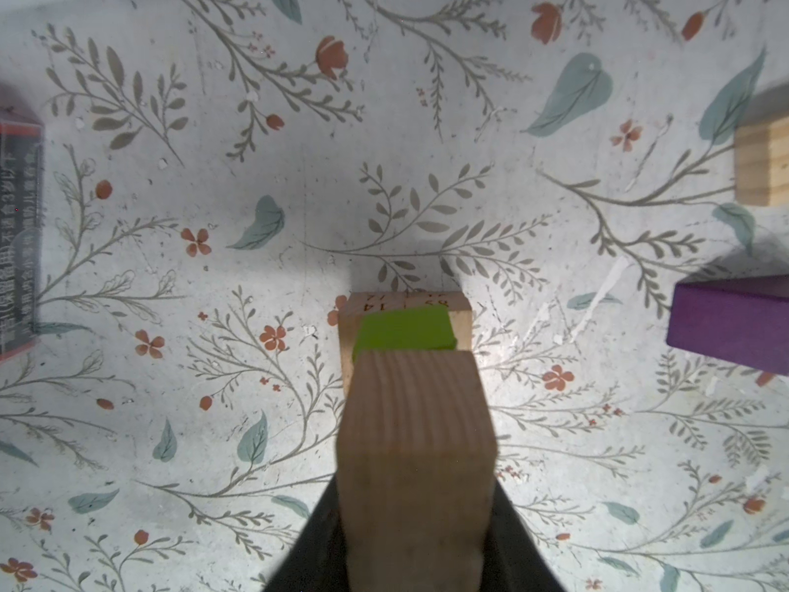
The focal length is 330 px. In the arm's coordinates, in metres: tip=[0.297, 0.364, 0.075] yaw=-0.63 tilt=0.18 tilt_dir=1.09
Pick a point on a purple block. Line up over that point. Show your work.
Purple block: pixel (744, 321)
Where the gripper would land: (416, 359)
Gap right in the picture: about 0.134 m
Gap up in the picture: about 0.026 m
Picture right, in the arm's axes = (cos(yaw), sin(yaw)) = (cos(-0.63), sin(-0.63)) = (0.808, -0.589)
Picture up, in the arm's axes = (-sin(yaw), cos(yaw)) = (0.589, 0.808)
Move = gap right * picture right + gap up * picture up = 0.134 * (0.808, -0.589) + 0.026 * (0.589, 0.808) = (0.124, -0.058) m
New position = tip + move = (0.297, 0.364) + (0.124, -0.058) = (0.421, 0.306) m
Distance to move = sqrt(0.124^2 + (-0.058)^2) = 0.137 m
Lined up to begin with (within 0.02 m)? 0.137 >= 0.02, so no
